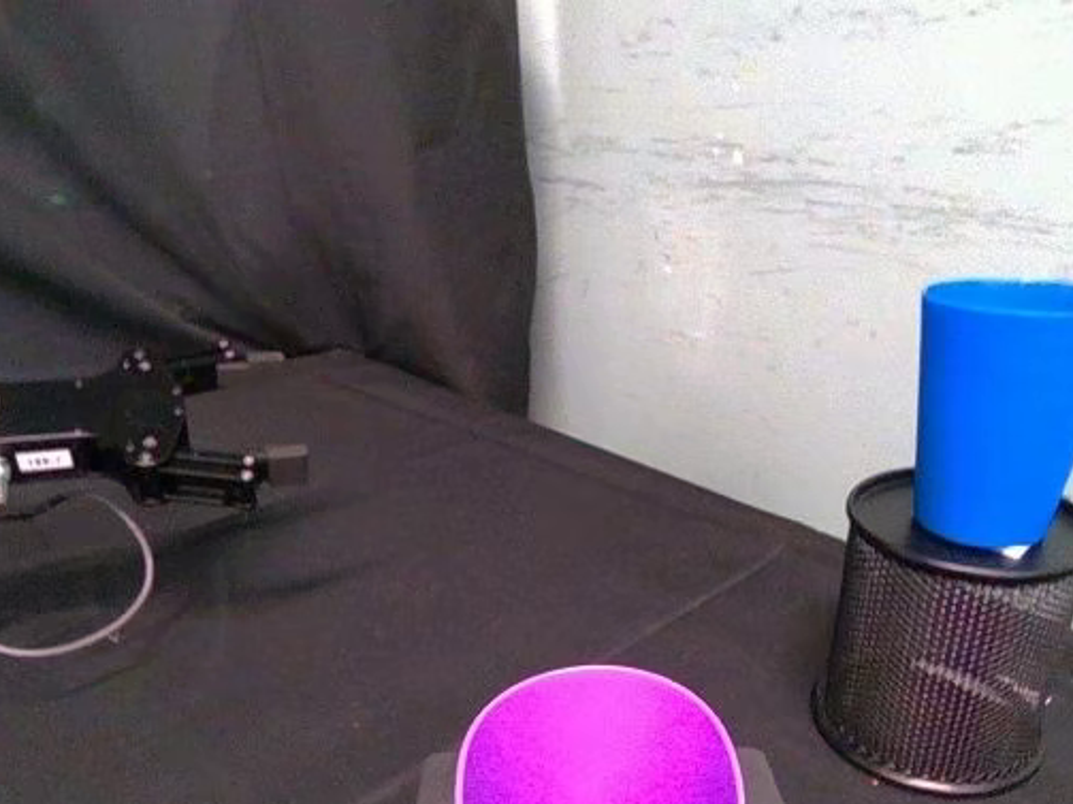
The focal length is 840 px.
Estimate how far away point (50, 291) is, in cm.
71.6
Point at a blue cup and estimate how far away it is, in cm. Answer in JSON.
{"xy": [1016, 352], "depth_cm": 24.8}
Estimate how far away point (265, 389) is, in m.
0.79
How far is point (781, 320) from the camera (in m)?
0.80
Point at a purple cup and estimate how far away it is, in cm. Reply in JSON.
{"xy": [600, 783], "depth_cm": 17.4}
